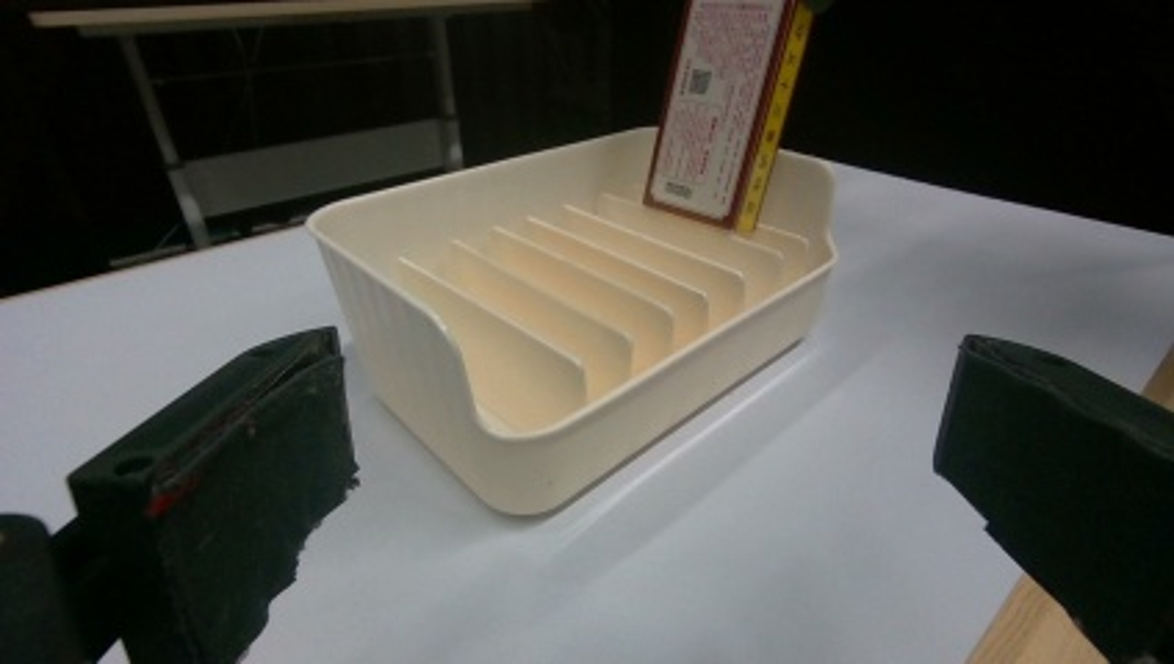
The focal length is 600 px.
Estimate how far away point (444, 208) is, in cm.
29.4
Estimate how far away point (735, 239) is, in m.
0.311
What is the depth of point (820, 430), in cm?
27.3
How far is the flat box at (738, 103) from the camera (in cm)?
31.8
